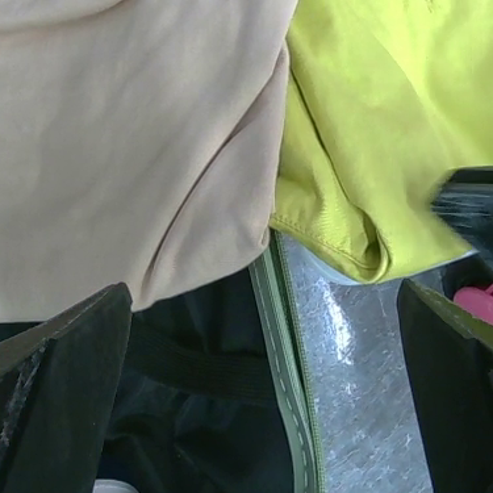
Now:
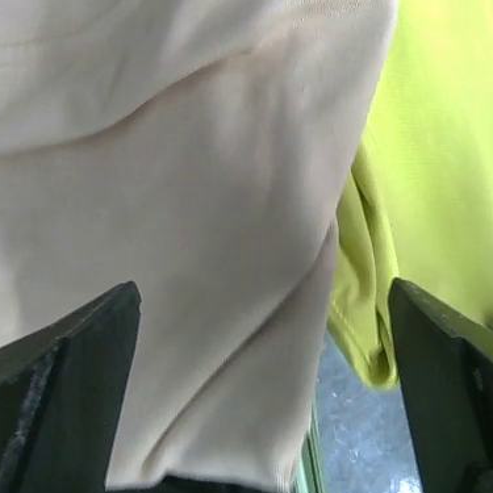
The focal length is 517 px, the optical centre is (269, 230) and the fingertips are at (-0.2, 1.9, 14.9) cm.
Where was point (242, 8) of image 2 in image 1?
out of view
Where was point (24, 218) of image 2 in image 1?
[51, 81]
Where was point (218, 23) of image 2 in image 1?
out of view
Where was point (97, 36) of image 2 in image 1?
out of view
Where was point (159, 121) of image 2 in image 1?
out of view
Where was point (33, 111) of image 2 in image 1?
out of view
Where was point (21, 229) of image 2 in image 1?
[48, 90]
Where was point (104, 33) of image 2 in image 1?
out of view
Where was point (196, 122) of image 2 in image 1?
out of view
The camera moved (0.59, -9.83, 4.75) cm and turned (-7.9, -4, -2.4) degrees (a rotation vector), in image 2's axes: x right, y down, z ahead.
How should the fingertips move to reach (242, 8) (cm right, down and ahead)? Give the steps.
Match in image 1: out of view, so can't triangulate
Estimated depth: about 14.1 cm
Right of the camera = (x - centre x) * depth / focal length = (242 - 269) * 14.1 / 517 = -0.7 cm
Down from the camera = (y - centre y) * depth / focal length = (8 - 230) * 14.1 / 517 = -6.1 cm
From the fingertips = (right, down, depth) - fingertips = (-0.7, -6.1, 14.1) - (-0.2, 1.9, 14.9) = (-0.5, -8.0, -0.8) cm
If I closed now, would that point be between the fingertips? no
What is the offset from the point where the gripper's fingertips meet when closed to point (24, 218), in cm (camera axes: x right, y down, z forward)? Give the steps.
Match in image 1: (51, 81)
Lens distortion: small
With the camera's turn undone = (51, 81) rotated by (7.9, 4, 2.4) degrees = (90, -3)
Shift in y = -3 - 218 = -221 px
Pixels from centre = -3 - 230 = -233 px
Depth = (focal length * move down - pixels from centre * move ahead) / shift = (517 * (-9.83) - (-233) * 4.75) / (-221) = (-5082.11 - (-1106.75)) / (-221) = -3975.36 / (-221) = 18.0 cm
Right of the camera = (x - centre x) * depth / focal length = (24 - 269) * 18.0 / 517 = -8.5 cm
Down from the camera = (y - centre y) * depth / focal length = (218 - 230) * 18.0 / 517 = -0.4 cm
From the fingertips = (right, down, depth) - fingertips = (-8.5, -0.4, 18.0) - (-0.2, 1.9, 14.9) = (-8.3, -2.3, 3.1) cm
If I closed now, would that point be between the fingertips? no
